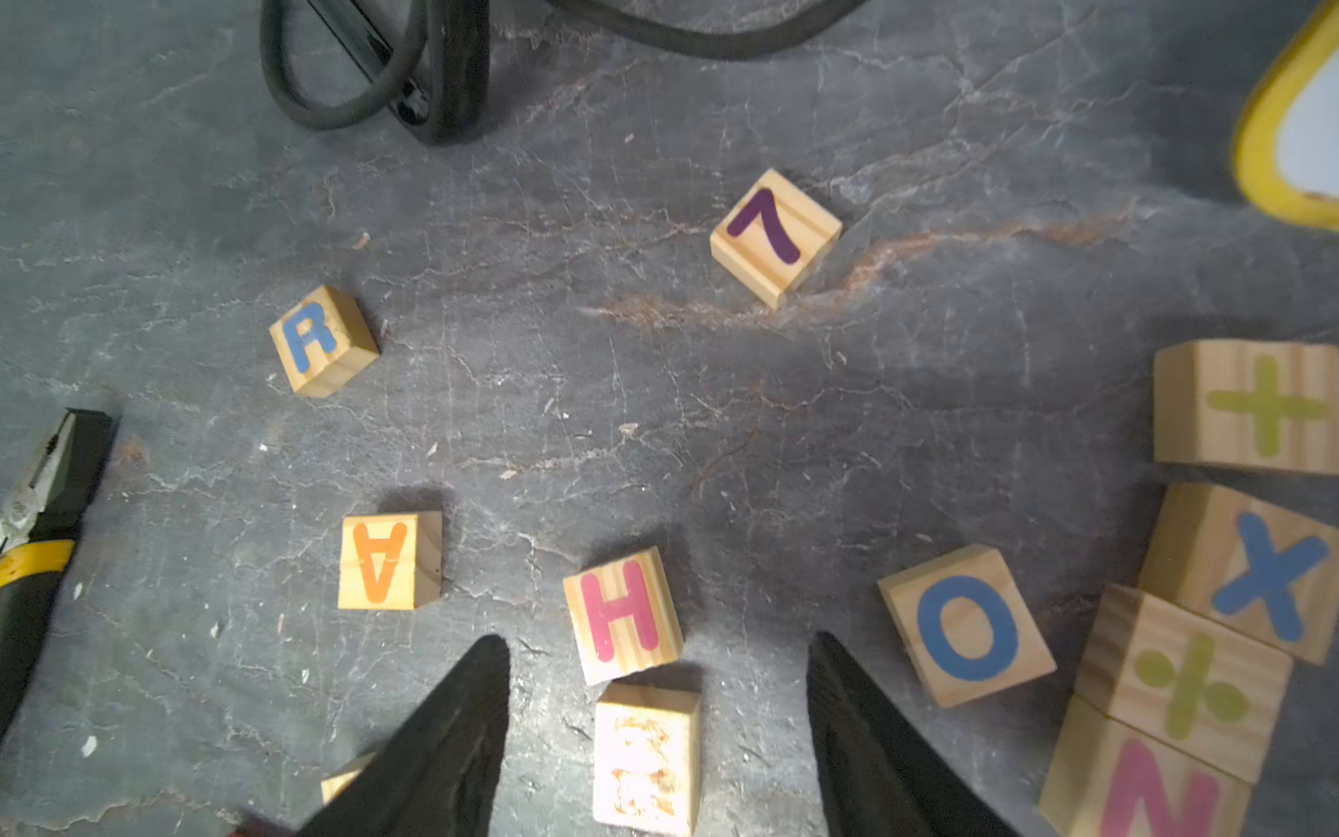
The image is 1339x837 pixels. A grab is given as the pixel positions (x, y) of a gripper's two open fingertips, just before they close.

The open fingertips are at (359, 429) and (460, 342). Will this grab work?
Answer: No

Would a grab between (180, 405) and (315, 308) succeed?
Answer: No

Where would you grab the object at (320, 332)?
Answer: [[287, 383], [384, 306]]

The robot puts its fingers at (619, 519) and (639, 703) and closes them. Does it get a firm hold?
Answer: No

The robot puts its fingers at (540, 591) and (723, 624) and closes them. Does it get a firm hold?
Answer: Yes

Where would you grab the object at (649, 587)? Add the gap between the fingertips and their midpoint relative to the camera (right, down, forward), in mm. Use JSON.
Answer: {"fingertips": [[556, 632], [706, 583]], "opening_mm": 53, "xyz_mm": [-9, 61, 152]}

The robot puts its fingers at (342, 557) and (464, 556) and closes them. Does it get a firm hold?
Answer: Yes

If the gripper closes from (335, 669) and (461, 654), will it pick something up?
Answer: No

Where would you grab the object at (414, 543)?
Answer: [[342, 631], [455, 475]]

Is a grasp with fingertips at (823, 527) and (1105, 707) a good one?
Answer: No

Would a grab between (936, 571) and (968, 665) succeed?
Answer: No

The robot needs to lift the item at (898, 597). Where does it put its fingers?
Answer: [[860, 649], [1045, 582]]

